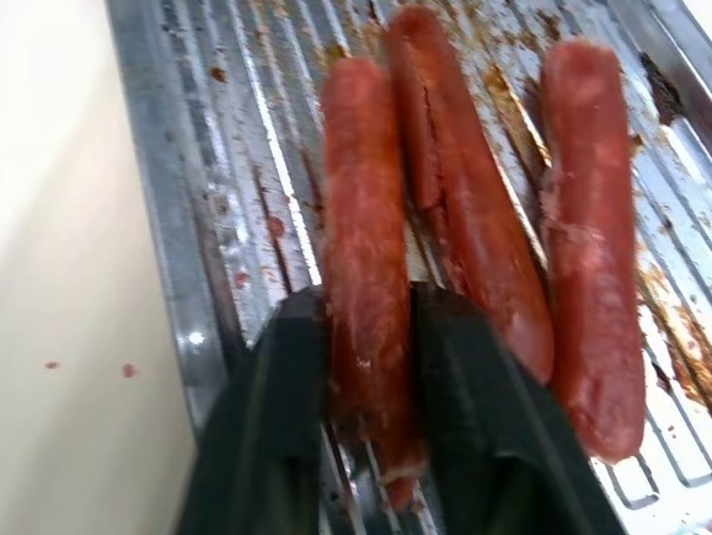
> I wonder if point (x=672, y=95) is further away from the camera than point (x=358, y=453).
Yep
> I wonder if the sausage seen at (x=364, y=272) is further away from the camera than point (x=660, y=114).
Nope
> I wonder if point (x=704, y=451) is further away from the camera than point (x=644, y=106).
Nope
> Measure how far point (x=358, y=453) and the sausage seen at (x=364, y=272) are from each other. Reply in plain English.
0.035 m
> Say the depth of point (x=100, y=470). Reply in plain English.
Roughly 0.106 m.
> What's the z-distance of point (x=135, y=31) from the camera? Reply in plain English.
Estimated at 0.123 m.
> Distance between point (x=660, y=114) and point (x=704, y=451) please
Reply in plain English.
My estimate is 0.080 m.
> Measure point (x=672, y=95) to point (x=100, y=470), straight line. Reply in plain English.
Roughly 0.165 m.
